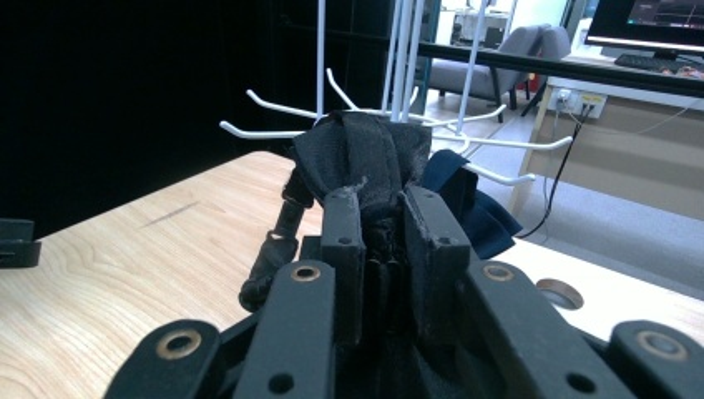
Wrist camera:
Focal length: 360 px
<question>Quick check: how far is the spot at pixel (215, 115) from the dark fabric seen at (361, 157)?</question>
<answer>53.4 inches</answer>
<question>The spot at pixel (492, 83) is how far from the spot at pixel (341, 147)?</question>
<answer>121.6 inches</answer>
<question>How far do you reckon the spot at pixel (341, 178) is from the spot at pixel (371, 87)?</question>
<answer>55.3 inches</answer>
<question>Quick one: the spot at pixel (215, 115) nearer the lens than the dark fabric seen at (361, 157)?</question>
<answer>No</answer>
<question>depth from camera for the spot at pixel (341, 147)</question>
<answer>4.7 inches</answer>
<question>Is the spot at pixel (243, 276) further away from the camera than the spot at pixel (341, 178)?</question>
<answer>Yes</answer>
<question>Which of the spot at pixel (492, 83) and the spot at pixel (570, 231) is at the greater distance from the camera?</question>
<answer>The spot at pixel (492, 83)</answer>
